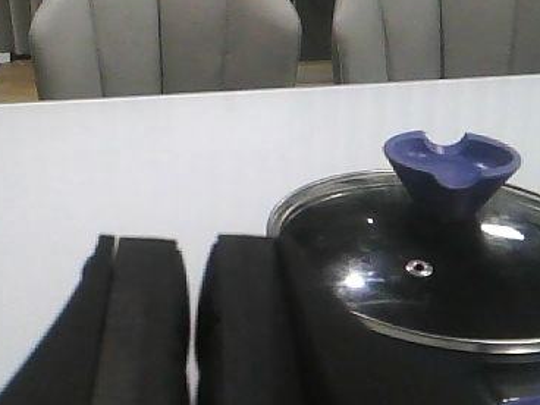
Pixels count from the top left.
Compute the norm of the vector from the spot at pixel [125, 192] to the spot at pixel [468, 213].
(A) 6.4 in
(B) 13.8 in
B

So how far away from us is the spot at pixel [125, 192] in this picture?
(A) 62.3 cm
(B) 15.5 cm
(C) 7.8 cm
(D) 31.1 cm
A

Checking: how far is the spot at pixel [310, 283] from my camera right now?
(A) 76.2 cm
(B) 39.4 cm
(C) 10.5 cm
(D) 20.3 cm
C

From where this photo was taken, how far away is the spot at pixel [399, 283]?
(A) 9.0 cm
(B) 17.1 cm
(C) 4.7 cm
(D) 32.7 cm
D

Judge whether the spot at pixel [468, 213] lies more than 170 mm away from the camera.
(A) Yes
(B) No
A

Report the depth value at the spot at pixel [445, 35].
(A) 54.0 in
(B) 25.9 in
A

